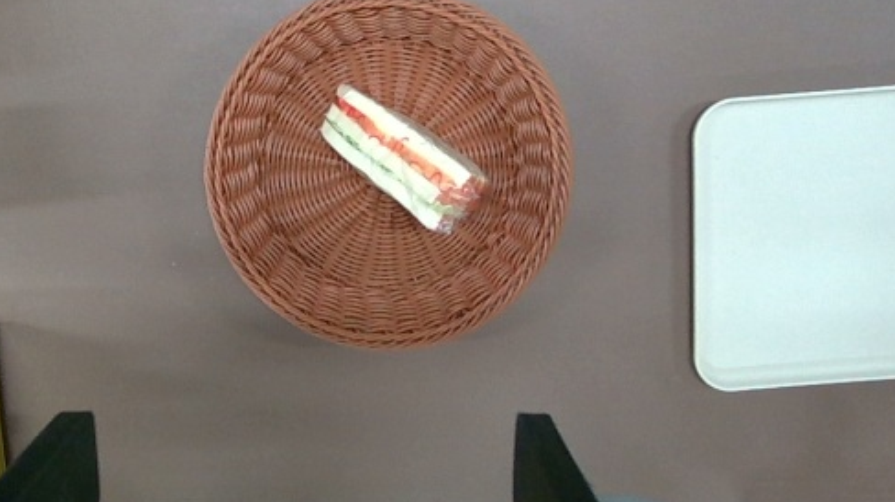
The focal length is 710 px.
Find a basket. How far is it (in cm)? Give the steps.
Pixel: (268, 207)
Endpoints: (259, 297), (517, 39)
Size in pixels = sqrt((517 - 259)^2 + (297 - 39)^2) = 365 px
Physical size: about 29.4 cm
Distance from the camera = focal length * physical size / size in pixels = 710 * 29.4 / 365 = 57.2 cm
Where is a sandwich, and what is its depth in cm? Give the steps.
Pixel: (402, 158)
Endpoints: (376, 184), (419, 129)
Size in pixels = sqrt((419 - 376)^2 + (184 - 129)^2) = 70 px
Physical size: about 5.2 cm
Distance from the camera = focal length * physical size / size in pixels = 710 * 5.2 / 70 = 52.7 cm
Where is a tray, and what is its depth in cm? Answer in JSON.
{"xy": [818, 242], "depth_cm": 63.1}
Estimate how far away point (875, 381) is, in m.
0.654
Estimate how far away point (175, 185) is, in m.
0.634
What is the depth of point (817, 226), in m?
0.628
